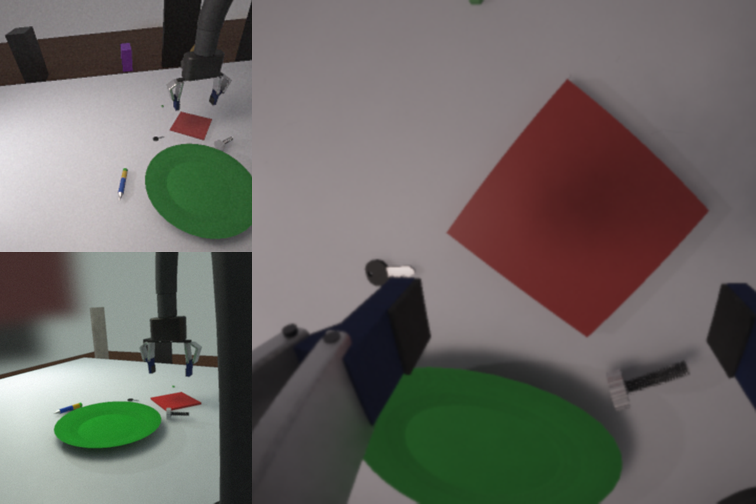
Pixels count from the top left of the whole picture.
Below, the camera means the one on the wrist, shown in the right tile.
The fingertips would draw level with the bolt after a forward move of 68 millimetres.
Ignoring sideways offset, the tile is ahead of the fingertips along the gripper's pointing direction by 81 millimetres.
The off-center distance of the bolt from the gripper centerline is 62 millimetres to the right.
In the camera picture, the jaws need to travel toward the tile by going up.
